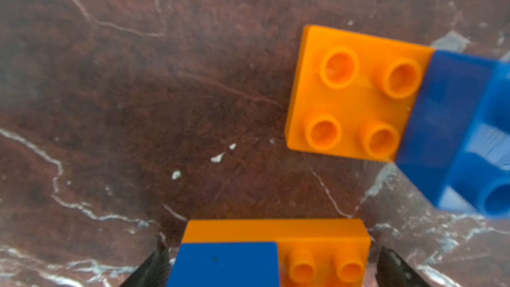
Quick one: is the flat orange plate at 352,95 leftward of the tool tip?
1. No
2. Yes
1

